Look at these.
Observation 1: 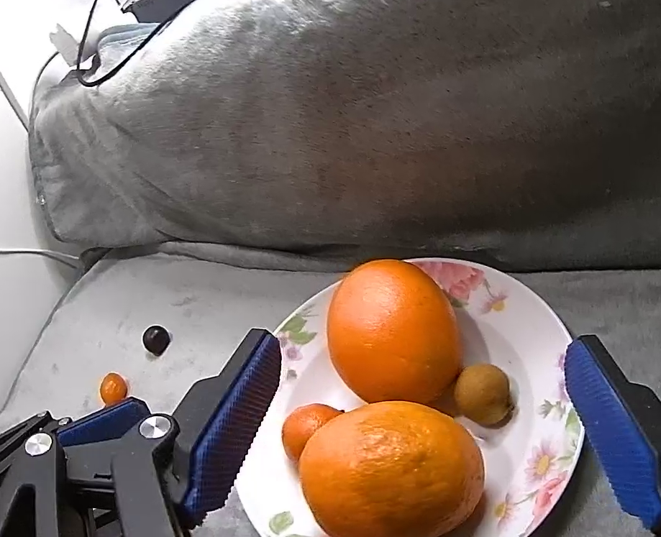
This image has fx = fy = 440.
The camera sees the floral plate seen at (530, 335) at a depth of 7.7 in.
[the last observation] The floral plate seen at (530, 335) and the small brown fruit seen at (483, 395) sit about 1.5 in from each other.
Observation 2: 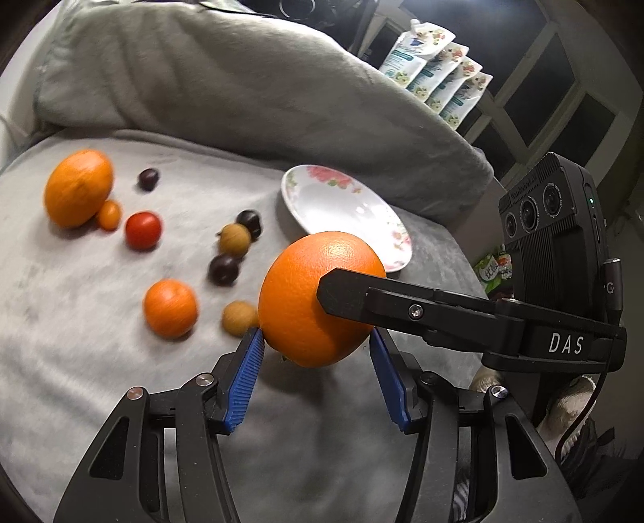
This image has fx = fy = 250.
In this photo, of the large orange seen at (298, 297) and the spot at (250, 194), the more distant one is the spot at (250, 194).
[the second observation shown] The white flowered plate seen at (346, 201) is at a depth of 13.2 in.
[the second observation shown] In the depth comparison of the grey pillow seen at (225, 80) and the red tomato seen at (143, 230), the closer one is the red tomato.
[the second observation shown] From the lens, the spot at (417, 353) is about 8.9 in away.
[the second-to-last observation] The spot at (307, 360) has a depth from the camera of 10.1 in.
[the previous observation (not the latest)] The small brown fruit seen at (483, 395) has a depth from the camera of 7.3 in.
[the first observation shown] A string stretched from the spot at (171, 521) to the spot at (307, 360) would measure 7.8 in.
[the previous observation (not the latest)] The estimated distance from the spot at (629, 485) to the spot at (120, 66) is 14.3 in.
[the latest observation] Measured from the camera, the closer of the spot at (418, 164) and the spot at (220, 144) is the spot at (220, 144).
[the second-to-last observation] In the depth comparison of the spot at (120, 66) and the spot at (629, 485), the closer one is the spot at (629, 485).
